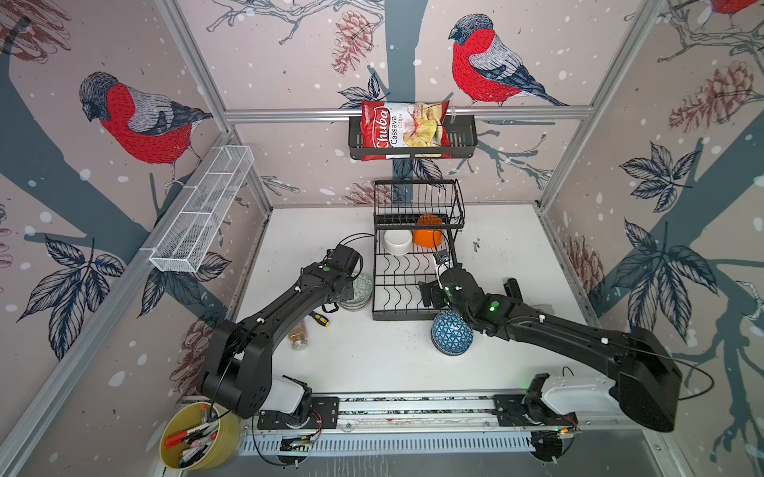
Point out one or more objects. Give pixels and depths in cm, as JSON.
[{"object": "white ceramic bowl", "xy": [395, 241], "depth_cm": 102.2}, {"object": "small glass jar", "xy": [298, 335], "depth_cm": 83.7}, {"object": "yellow black screwdriver", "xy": [319, 318], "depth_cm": 89.4}]
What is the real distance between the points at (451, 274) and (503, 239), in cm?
57.4
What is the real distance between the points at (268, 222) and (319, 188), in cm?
25.7
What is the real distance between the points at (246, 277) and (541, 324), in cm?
98.0
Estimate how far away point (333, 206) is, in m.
1.263
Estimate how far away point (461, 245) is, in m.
1.106
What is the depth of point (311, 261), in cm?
106.1
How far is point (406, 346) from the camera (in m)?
0.863
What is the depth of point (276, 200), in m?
1.257
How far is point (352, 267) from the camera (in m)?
0.723
